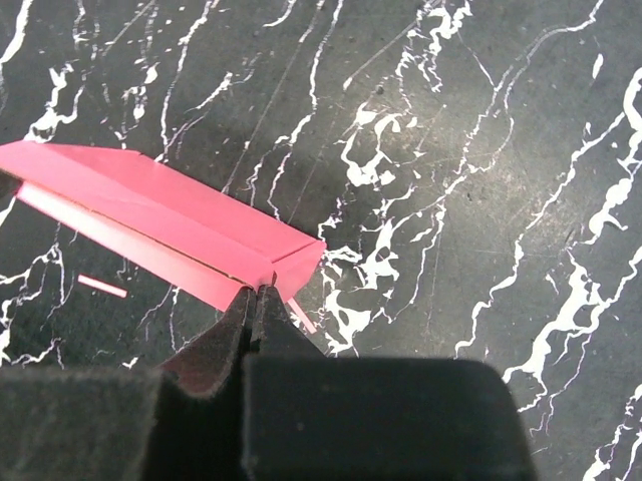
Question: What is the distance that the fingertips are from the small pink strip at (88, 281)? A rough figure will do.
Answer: approximately 18 centimeters

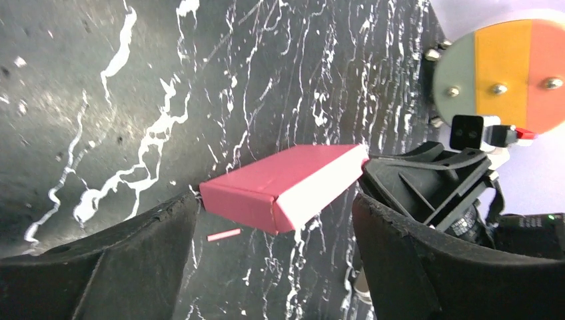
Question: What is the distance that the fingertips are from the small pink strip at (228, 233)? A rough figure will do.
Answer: approximately 12 centimeters

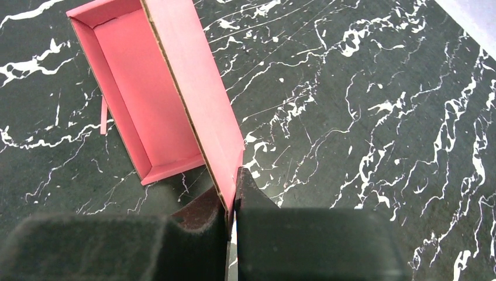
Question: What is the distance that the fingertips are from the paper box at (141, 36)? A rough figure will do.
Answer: approximately 12 centimeters

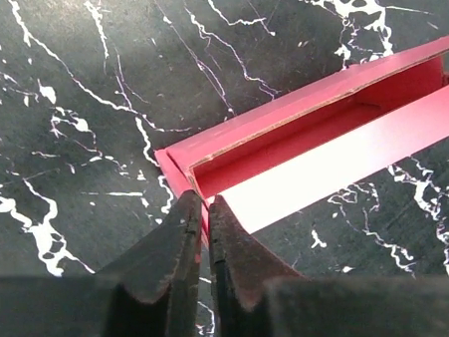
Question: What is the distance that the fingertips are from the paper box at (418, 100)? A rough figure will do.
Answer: approximately 10 centimeters

